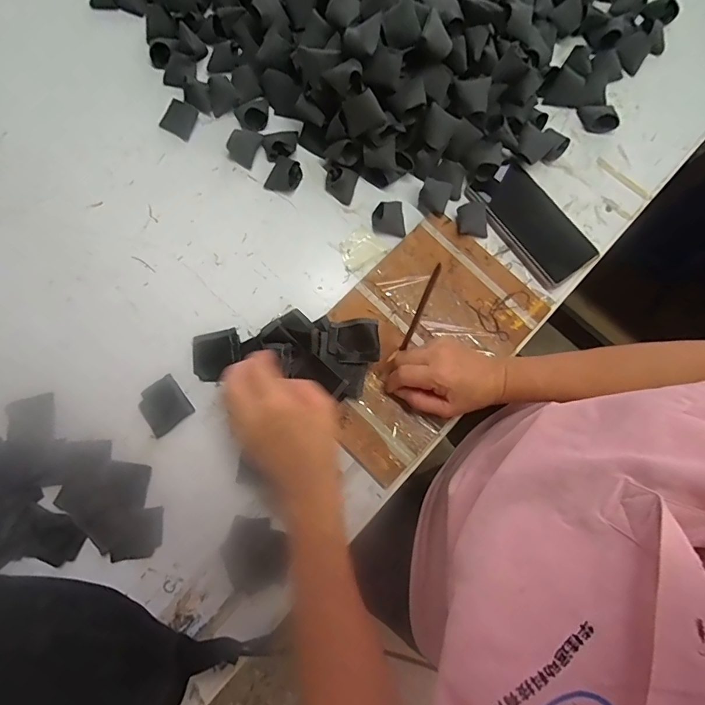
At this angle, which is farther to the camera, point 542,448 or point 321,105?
point 321,105

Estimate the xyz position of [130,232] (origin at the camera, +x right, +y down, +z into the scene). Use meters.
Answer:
(-0.262, -0.142, 0.515)

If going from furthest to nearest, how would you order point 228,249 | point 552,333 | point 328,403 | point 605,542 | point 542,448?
point 552,333
point 228,249
point 328,403
point 542,448
point 605,542

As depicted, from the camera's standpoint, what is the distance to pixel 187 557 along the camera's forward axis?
0.45 meters

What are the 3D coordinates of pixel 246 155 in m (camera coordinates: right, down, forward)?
(-0.129, -0.240, 0.531)

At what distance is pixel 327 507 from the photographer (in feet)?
1.12

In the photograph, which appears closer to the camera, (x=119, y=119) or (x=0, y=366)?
(x=0, y=366)

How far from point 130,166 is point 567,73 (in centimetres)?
54.2

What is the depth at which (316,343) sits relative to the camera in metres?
0.46

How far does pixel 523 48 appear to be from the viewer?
50.6 cm

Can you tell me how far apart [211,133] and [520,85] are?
375 millimetres

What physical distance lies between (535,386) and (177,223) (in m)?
0.44

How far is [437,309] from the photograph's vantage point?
19.19 inches

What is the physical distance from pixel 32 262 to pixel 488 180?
1.790ft

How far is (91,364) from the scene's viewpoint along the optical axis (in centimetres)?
48.5

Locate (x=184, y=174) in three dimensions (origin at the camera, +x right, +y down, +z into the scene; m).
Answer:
(-0.206, -0.219, 0.536)

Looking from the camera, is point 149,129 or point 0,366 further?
point 149,129

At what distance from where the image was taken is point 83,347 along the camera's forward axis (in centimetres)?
48.9

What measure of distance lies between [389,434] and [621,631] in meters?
0.27

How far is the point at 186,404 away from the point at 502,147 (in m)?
0.47

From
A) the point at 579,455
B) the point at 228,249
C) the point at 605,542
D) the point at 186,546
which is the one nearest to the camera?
the point at 605,542

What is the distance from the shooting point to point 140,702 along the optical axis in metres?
0.40

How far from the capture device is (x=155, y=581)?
0.45 m
